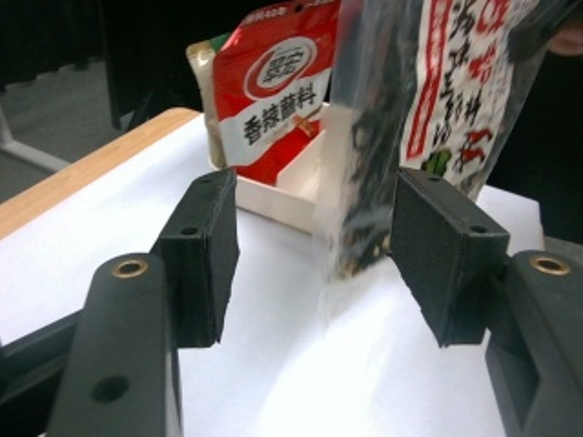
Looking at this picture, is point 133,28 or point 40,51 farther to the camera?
point 40,51

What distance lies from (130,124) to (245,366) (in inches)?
57.68

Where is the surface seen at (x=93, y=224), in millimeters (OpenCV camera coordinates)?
(-207, 7, 412)

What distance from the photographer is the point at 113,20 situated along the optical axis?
1313mm

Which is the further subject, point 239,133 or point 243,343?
point 239,133

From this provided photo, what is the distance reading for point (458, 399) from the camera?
0.998ft

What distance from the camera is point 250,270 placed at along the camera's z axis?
15.18 inches

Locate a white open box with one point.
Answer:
(296, 186)

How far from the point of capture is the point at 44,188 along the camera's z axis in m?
0.48

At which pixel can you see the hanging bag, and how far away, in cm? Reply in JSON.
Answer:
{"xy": [412, 101], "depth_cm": 19.5}

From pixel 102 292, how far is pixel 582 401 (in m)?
0.07

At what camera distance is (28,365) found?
0.217ft

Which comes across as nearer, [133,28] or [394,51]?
[394,51]

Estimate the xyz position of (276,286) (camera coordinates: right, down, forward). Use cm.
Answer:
(-1.5, 6.5, 37.4)

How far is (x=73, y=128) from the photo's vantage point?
1.85 metres

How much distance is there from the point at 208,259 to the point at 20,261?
0.37 metres

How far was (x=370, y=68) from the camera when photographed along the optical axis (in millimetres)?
170

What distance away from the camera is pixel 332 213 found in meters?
0.22

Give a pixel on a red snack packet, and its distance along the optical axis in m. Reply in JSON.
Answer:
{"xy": [272, 86], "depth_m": 0.393}

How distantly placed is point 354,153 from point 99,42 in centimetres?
282.5
